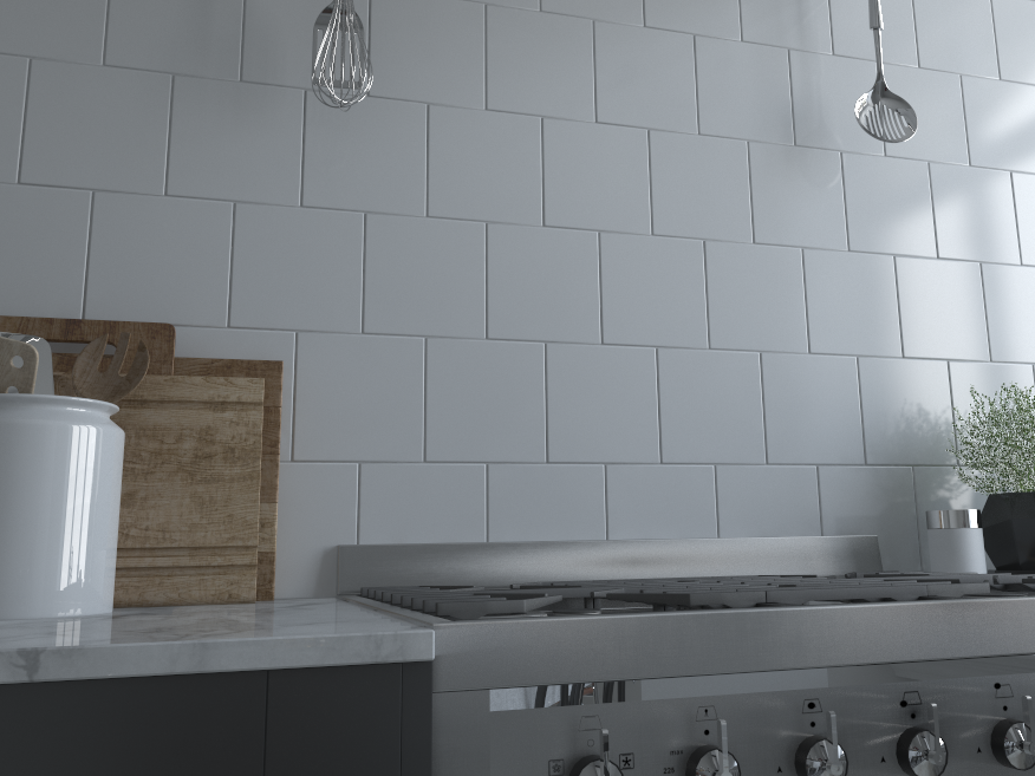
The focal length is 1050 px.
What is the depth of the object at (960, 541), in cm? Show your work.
Edge pixels: (956, 509), (956, 573)
Real size ≈ 8.9 cm
Size in pixels = 573 - 509 = 64 px
Distance = focal length × real size / size in pixels = 1050 × 8.9 / 64 = 146.0 cm
